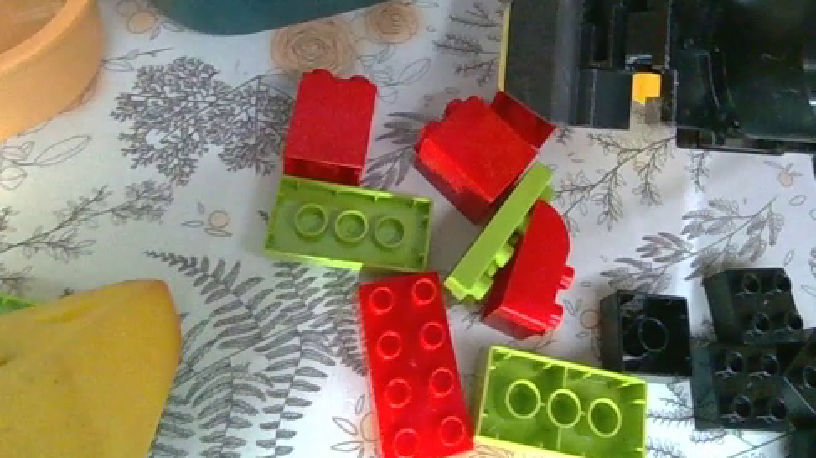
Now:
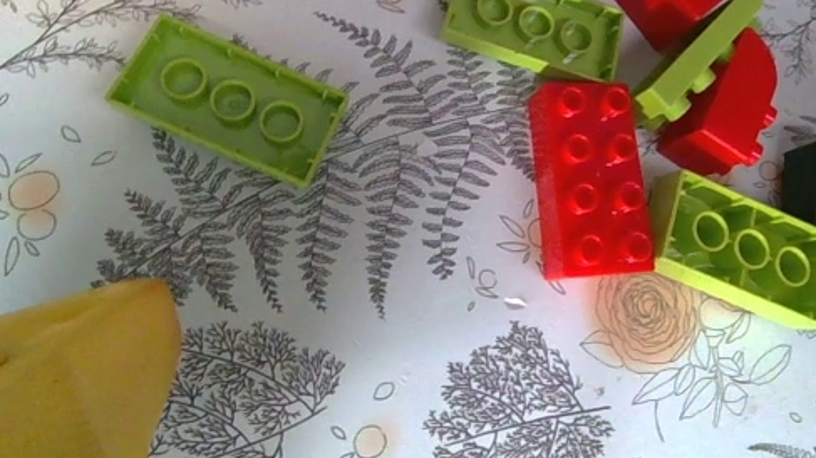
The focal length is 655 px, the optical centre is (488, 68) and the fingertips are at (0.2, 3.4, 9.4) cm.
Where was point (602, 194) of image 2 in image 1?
[416, 384]
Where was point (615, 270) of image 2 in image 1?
out of view
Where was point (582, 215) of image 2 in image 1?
[396, 410]
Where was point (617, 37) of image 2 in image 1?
[428, 225]
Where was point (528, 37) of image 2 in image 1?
[345, 241]
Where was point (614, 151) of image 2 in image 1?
[424, 341]
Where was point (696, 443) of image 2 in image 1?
out of view
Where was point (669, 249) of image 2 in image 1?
[483, 425]
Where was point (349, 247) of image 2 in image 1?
out of view
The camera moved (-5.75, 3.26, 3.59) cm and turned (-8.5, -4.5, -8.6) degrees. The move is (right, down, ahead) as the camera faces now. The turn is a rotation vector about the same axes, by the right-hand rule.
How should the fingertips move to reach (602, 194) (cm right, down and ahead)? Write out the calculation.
Match in image 1: (416, 384)
Lens distortion: small
Without the rotation = (416, 384) rotated by (8.5, 4.5, 8.6) degrees = (434, 260)
Shift in x = 434 - 602 = -168 px
Pixels from centre = 434 - 488 = -54 px
Depth = (focal length * move right - pixels from centre * move ahead) / shift = (655 * (-5.75) - (-54) * 3.59) / (-168) = (-3766.25 - (-193.86)) / (-168) = -3572.39 / (-168) = 21.3 cm
Right of the camera = (x - centre x) * depth / focal length = (602 - 488) * 21.3 / 655 = 3.7 cm
Down from the camera = (y - centre y) * depth / focal length = (194 - 68) * 21.3 / 655 = 4.1 cm
From the fingertips = (right, down, depth) - fingertips = (3.7, 4.1, 21.3) - (0.2, 3.4, 9.4) = (3.5, 0.7, 11.9) cm
Is that point where the fingertips would close? no
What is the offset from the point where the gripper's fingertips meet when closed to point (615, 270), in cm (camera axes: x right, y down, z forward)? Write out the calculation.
Match in image 1: out of view, so can't triangulate
Estimated depth ≈ 20.3 cm
Right of the camera = (x - centre x) * depth / focal length = (615 - 488) * 20.3 / 655 = 3.9 cm
Down from the camera = (y - centre y) * depth / focal length = (270 - 68) * 20.3 / 655 = 6.3 cm
From the fingertips = (right, down, depth) - fingertips = (3.9, 6.3, 20.3) - (0.2, 3.4, 9.4) = (3.7, 2.9, 10.9) cm
Is that point where the fingertips would close? no
